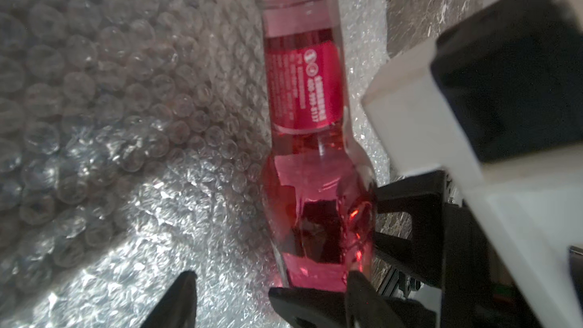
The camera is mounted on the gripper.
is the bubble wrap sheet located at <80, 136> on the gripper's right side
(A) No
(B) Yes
A
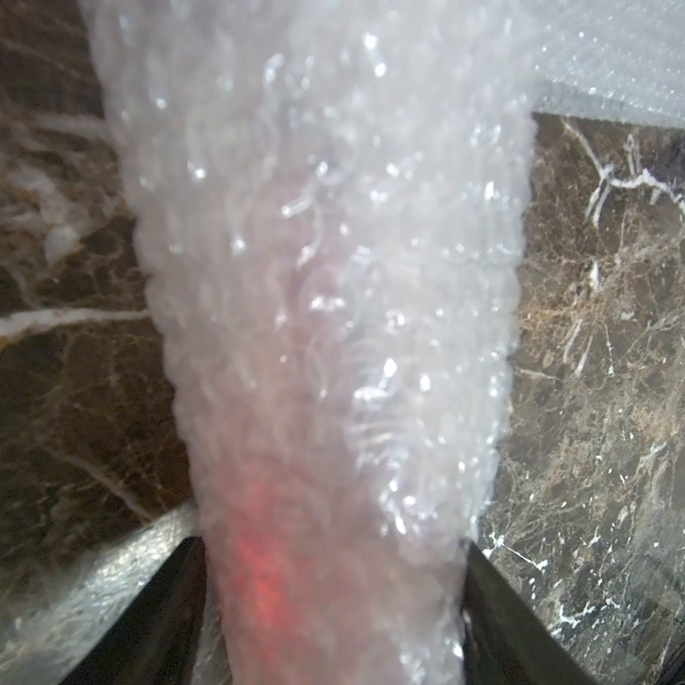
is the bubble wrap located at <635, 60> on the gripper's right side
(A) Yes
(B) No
A
